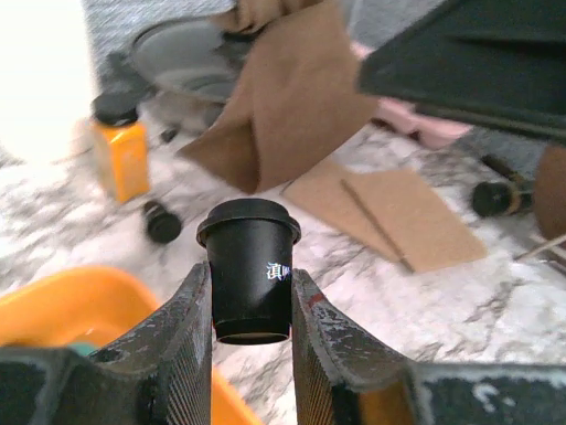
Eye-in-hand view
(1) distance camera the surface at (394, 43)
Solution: It's about 15.8 centimetres away.
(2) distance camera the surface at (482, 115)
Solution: It's about 14.1 centimetres away.
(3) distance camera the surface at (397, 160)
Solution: It's about 59.6 centimetres away.
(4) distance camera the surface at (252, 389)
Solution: It's about 32.9 centimetres away.
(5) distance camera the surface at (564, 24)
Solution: It's about 13.1 centimetres away.
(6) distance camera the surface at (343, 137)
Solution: It's about 54.7 centimetres away.
